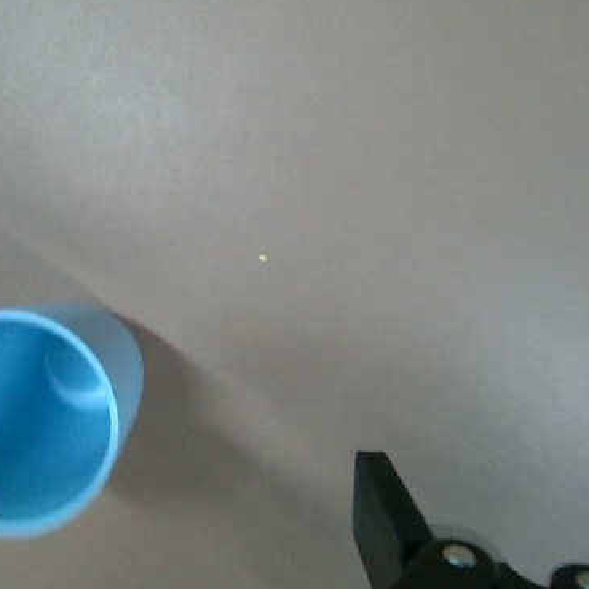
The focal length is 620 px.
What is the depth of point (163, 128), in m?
0.311
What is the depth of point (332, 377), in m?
0.308
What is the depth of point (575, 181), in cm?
29.6
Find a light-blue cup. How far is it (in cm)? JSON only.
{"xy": [16, 414], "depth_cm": 28.4}
